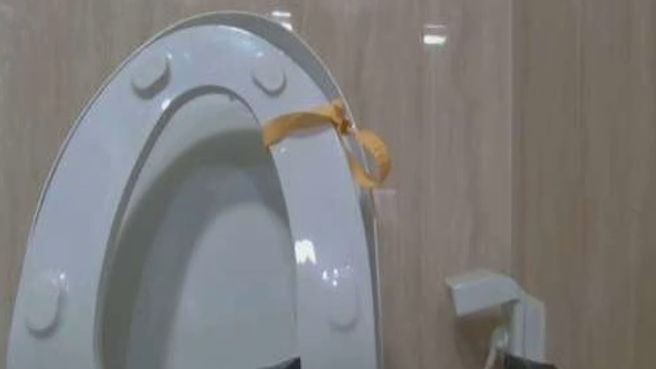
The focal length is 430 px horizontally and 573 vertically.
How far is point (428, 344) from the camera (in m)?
0.801
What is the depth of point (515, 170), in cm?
82.3
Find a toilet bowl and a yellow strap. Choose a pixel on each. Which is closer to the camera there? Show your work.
Toilet bowl: pixel (195, 256), depth ≈ 52.3 cm
Yellow strap: pixel (333, 113), depth ≈ 47.5 cm
Depths: 47.5 < 52.3
Closer to the camera: yellow strap
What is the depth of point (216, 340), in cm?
51.1
